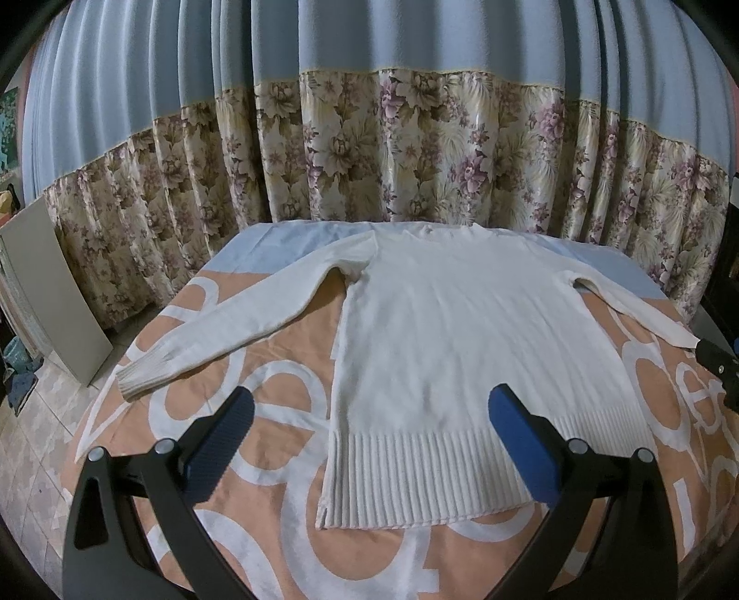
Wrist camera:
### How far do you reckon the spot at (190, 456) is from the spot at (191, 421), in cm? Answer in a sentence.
The distance separating the spot at (190, 456) and the spot at (191, 421) is roughly 24.5 cm.

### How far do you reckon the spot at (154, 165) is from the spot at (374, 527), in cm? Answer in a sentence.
The distance separating the spot at (154, 165) and the spot at (374, 527) is roughly 130.9 cm.

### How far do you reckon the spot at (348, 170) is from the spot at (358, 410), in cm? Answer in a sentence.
The distance separating the spot at (348, 170) and the spot at (358, 410) is roughly 72.8 cm.

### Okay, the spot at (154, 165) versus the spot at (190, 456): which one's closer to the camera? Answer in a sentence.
From the camera's viewpoint, the closer of the spot at (154, 165) and the spot at (190, 456) is the spot at (190, 456).

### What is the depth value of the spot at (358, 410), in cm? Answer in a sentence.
From where the picture was taken, the spot at (358, 410) is about 26.2 cm away.

